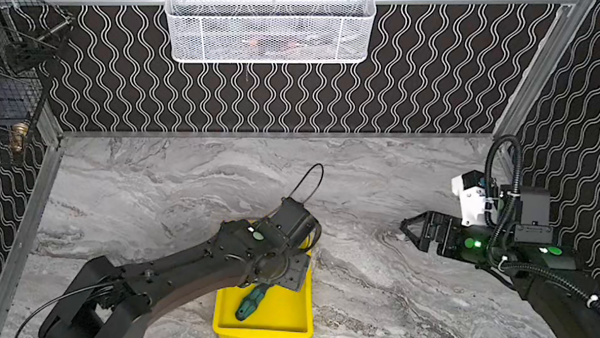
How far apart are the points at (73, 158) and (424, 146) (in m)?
0.891
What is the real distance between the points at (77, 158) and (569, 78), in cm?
114.5
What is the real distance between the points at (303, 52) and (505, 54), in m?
0.510
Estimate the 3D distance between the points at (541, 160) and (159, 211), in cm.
90.8
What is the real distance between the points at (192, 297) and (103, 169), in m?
0.688
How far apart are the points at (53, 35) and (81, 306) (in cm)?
65.8
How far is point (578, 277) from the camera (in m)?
0.559
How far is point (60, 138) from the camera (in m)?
1.255
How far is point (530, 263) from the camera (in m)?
0.583
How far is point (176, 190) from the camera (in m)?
1.122
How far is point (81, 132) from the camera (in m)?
1.271
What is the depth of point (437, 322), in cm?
91.5
